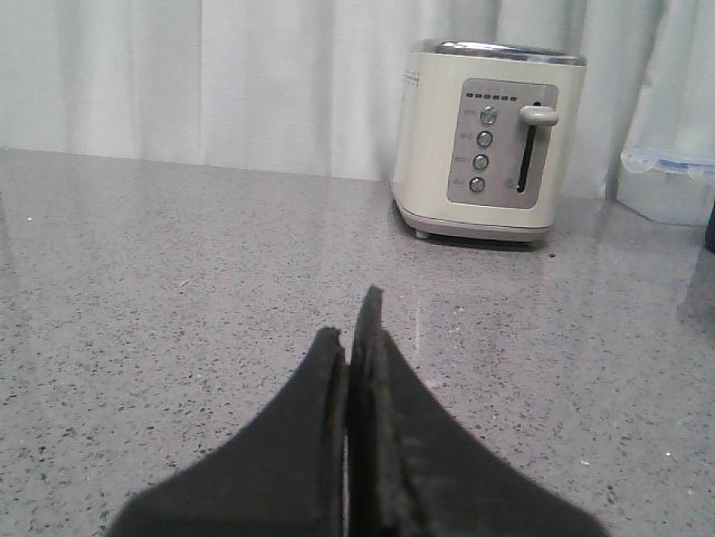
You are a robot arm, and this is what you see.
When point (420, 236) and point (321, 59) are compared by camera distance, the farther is point (321, 59).
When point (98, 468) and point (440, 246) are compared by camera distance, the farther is point (440, 246).
